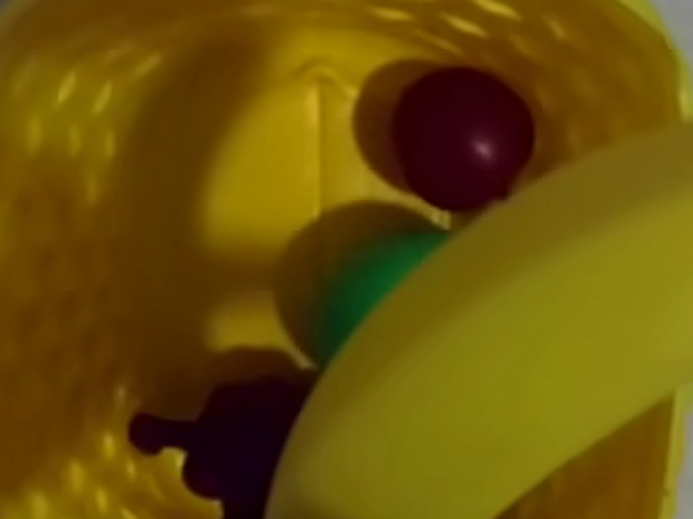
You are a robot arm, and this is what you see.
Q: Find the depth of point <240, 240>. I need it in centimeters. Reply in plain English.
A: About 26.1cm from the camera.
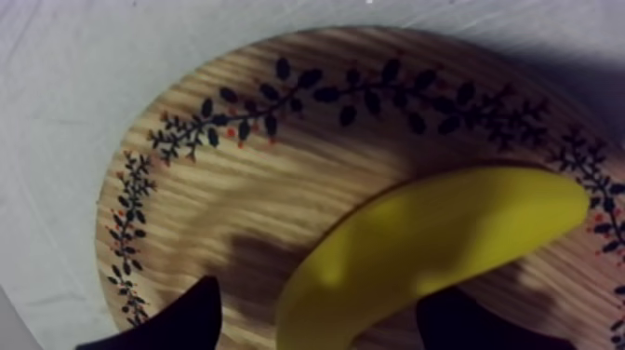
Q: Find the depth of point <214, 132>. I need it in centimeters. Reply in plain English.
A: About 14.5cm from the camera.
